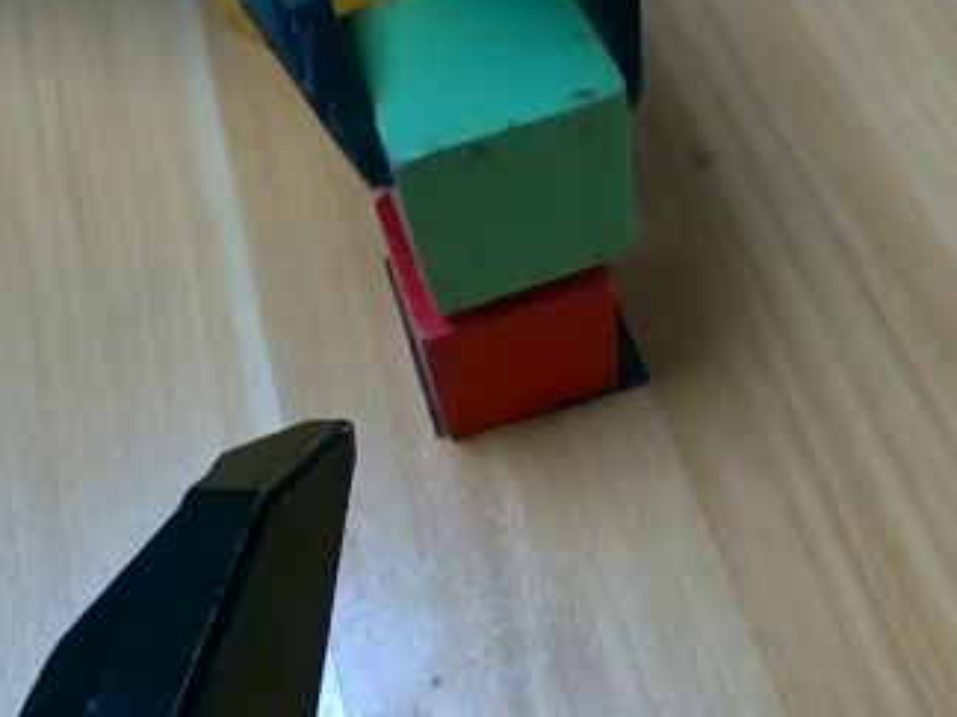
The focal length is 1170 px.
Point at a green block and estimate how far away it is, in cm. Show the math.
Location: (500, 101)
Edges: (392, 164), (624, 96)
Apparent size = sqrt((624 - 392)**2 + (164 - 96)**2) = 242 px
Physical size ~ 4.1 cm
Distance = focal length * physical size / apparent size = 1170 * 4.1 / 242 = 19.8 cm
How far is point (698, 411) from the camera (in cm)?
25.1
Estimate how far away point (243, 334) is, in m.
0.27
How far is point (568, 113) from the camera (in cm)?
19.4
